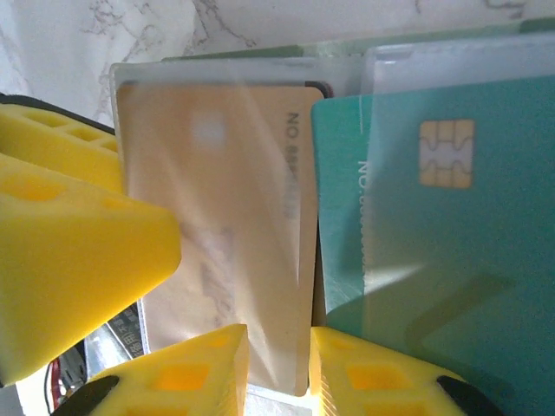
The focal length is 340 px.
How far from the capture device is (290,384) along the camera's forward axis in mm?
96

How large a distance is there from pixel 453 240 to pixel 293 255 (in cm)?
3.6

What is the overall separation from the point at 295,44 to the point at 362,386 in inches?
3.17

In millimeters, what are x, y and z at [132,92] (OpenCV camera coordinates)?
(-37, -30, 87)

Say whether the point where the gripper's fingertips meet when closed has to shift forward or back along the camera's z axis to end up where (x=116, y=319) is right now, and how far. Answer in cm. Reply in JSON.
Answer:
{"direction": "forward", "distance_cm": 8.7}

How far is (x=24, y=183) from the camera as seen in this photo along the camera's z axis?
0.065 metres

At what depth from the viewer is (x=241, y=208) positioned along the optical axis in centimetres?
8.5

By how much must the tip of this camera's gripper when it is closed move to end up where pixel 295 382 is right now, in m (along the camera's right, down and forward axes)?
(0.004, 0.012, 0.002)

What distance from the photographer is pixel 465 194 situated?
5.7cm

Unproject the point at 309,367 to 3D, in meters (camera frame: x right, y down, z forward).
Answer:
(0.009, 0.043, 0.092)

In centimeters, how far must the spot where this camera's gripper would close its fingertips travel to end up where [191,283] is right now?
3.0

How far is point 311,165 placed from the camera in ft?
0.248

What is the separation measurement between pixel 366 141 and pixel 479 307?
36 mm

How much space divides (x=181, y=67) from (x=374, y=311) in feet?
0.235

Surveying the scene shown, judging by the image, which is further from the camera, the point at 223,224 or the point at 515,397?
the point at 223,224

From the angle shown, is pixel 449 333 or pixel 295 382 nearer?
pixel 449 333

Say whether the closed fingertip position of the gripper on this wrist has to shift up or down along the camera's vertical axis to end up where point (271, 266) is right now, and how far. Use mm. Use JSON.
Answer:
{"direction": "up", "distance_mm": 22}

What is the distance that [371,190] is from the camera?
6.7 centimetres

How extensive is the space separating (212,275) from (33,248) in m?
0.045

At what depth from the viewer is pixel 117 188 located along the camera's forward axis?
0.100m

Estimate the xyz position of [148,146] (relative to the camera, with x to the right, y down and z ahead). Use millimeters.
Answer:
(-34, -17, 90)

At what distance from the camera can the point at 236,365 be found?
73 millimetres

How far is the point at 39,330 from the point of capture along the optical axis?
6.2cm
